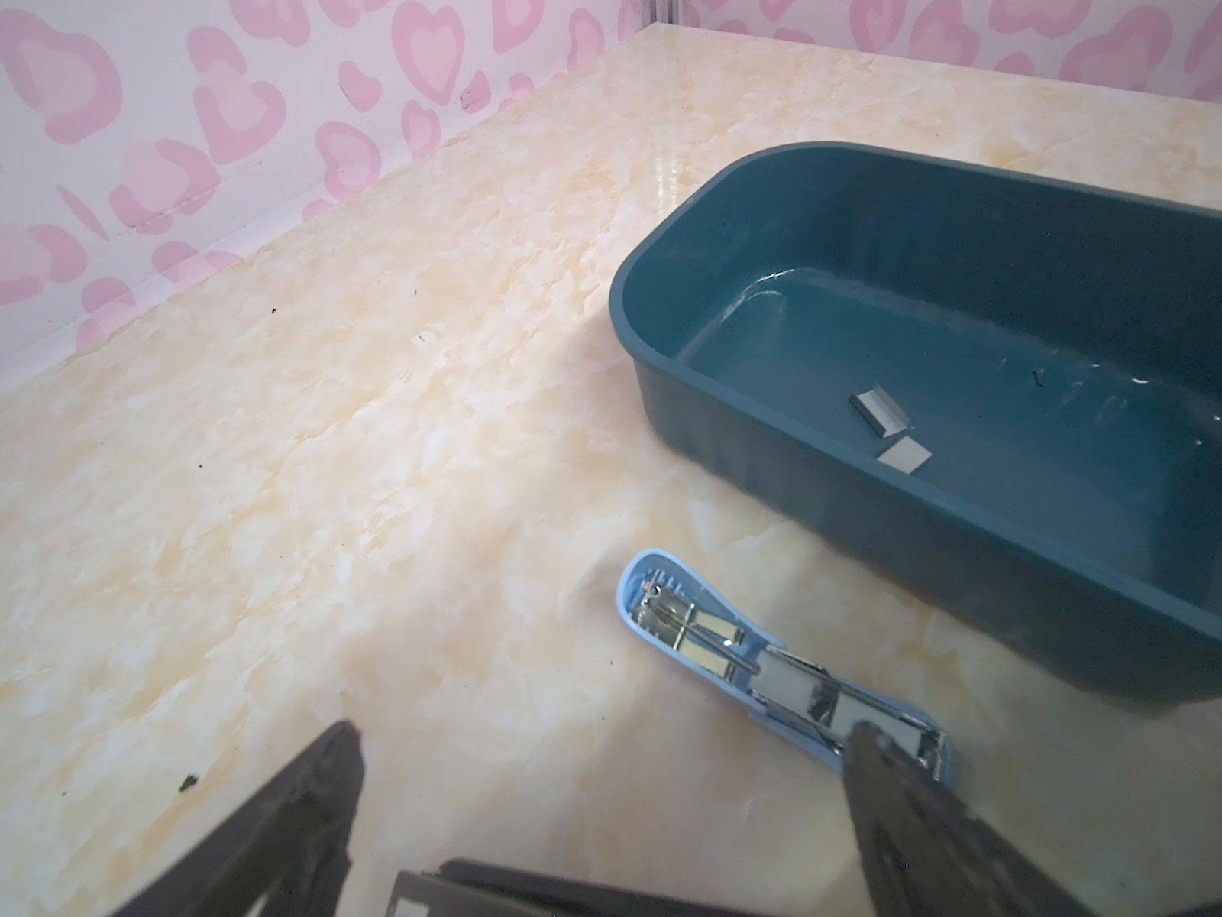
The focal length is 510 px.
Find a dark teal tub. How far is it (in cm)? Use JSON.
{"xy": [1110, 345], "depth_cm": 22.4}
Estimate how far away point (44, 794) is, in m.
0.19
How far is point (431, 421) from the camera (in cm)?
27.7
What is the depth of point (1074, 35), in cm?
40.6
